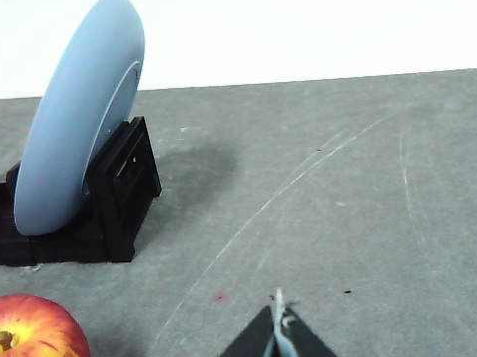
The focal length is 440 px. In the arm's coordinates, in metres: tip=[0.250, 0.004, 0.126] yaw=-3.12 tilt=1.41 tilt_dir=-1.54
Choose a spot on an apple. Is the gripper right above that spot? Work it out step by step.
Apple: at (21, 355)
Where the gripper would land: below the image
Gap right in the image: about -0.115 m
Gap up in the image: about 0.041 m
Image right, in the arm's axes = (cos(yaw), sin(yaw)) = (cos(-3.12), sin(-3.12)) = (-1.000, -0.022)
Image up, in the arm's axes = (-sin(yaw), cos(yaw)) = (0.022, -1.000)
Move = gap right * image right + gap up * image up = -0.115 * (-1.000, -0.022) + 0.041 * (0.022, -1.000) = (0.116, -0.038) m
New position = tip + move = (0.250, 0.004) + (0.116, -0.038) = (0.366, -0.034) m
Length of the move = sqrt(0.116^2 + (-0.038)^2) = 0.122 m
Lined up (within 0.02 m)? 0.122 >= 0.02, so no
